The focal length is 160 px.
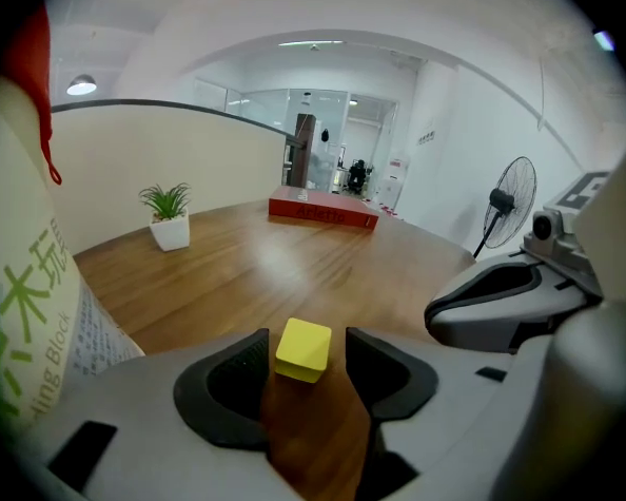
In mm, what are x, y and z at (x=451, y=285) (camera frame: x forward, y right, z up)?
(100, 108, -27)

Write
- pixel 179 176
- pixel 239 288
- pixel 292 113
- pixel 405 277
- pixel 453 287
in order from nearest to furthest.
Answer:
pixel 453 287 < pixel 239 288 < pixel 405 277 < pixel 179 176 < pixel 292 113

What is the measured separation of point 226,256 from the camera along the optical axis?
19.3 centimetres

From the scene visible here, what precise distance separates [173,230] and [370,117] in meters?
4.944

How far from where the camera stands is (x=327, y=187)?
3358 mm

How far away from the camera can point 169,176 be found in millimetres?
317

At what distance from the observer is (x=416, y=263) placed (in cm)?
27.0

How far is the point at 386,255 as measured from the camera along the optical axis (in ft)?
0.892

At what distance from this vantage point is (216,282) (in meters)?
0.155

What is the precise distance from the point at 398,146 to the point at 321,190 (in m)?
1.796

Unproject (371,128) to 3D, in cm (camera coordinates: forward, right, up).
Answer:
(350.1, 157.8, 325.4)

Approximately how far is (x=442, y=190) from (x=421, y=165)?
602 mm

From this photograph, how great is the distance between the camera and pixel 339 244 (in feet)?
0.910

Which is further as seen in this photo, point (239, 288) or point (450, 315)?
point (239, 288)

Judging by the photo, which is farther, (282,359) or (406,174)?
(406,174)

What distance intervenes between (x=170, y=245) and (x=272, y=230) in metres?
0.163

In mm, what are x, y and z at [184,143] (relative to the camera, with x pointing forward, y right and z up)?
(323, -360, 304)

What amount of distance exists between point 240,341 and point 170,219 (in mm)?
197

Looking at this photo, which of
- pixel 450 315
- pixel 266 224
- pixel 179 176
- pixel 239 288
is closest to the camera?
pixel 450 315

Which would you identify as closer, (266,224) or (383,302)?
(383,302)

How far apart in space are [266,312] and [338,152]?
3509mm

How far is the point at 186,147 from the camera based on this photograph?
1.087 feet

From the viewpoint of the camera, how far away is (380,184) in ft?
7.397
